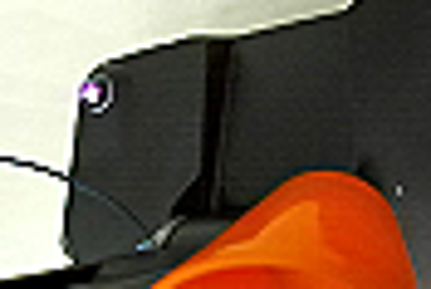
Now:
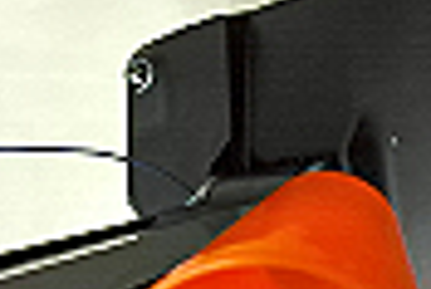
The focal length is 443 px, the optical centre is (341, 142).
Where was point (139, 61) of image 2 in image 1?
[99, 77]
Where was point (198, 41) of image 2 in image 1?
[171, 62]
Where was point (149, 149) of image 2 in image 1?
[97, 179]
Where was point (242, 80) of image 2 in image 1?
[219, 110]
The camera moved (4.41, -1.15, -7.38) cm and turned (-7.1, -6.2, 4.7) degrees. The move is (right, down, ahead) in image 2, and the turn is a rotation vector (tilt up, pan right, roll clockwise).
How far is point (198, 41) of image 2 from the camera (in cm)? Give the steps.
Same point in image 1: (171, 62)
Lens distortion: small
Without the rotation = (171, 62) rotated by (7.1, 6.2, -4.7) degrees = (212, 20)
Parallax in y = 20 − 41 = -21 px
Pixels from centre = 20 − 142 = -122 px
Depth = (focal length × move down − pixels from centre × move ahead) / parallax = (443 × (-1.15) − (-122) × (-7.38)) / (-21) = (-509.45 − 900.36) / (-21) = -1409.81 / (-21) = 67.1 cm
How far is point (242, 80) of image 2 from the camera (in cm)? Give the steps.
Same point in image 1: (219, 110)
Lens distortion: small
Without the rotation = (219, 110) rotated by (7.1, 6.2, -4.7) degrees = (263, 64)
Parallax in x = 263 − 242 = 21 px
Pixels from centre = 263 − 341 = -78 px
Depth = (focal length × move right − pixels from centre × move ahead) / parallax = (443 × 4.41 − (-78) × (-7.38)) / 21 = (1953.63 − 575.64) / 21 = 1377.99 / 21 = 65.6 cm
